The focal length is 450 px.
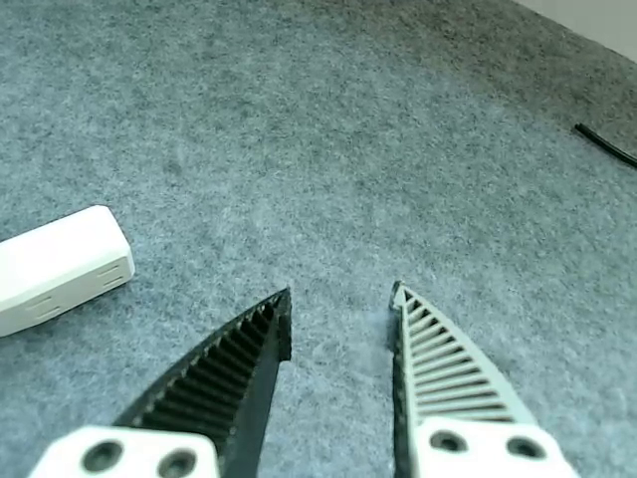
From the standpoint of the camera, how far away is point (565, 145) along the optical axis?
0.274 m

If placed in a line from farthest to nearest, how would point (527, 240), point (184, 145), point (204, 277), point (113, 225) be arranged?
1. point (527, 240)
2. point (184, 145)
3. point (204, 277)
4. point (113, 225)

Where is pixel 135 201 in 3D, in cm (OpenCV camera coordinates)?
(-7.3, -1.5, 18.1)

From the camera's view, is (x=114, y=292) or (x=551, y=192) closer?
(x=114, y=292)

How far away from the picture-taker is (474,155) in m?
0.248

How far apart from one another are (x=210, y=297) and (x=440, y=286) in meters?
0.103

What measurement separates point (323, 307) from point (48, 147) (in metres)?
0.127

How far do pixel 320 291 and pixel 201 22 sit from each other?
0.494 feet

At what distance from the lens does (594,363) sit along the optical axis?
21.3 cm

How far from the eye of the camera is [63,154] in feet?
0.590

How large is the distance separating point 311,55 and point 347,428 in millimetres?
185

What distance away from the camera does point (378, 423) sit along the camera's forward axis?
0.173 m

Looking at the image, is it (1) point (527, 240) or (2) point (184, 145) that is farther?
(1) point (527, 240)

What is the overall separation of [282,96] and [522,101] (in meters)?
0.154

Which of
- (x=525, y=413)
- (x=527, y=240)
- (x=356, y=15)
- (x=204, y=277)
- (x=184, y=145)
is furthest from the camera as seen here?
(x=356, y=15)

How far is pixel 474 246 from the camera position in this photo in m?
0.222

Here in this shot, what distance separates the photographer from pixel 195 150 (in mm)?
198

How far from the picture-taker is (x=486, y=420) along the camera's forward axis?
8.3 cm

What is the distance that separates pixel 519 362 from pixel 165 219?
0.165 metres

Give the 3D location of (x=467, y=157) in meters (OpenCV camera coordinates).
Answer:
(0.081, -0.044, 0.245)

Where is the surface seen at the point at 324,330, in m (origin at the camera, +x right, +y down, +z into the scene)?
(0.003, 0.037, 0.181)

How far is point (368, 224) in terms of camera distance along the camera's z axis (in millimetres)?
209

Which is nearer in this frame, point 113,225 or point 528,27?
point 113,225
